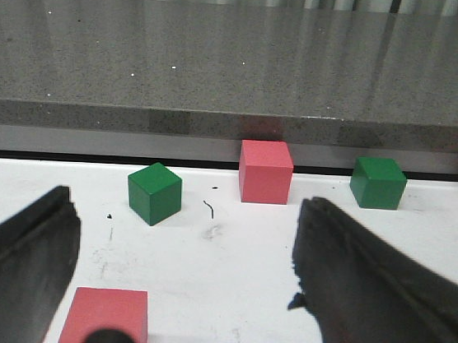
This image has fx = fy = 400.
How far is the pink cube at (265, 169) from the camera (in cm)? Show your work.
Real size ≈ 8.3 cm
Opposite edges: (264, 203), (267, 140)
Size in pixels = √((267 − 264)² + (203 − 140)²) = 63 px
Depth = focal length × real size / size in pixels = 400 × 8.3 / 63 = 52.7 cm
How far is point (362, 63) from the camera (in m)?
0.74
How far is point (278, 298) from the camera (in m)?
0.40
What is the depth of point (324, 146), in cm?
56.3
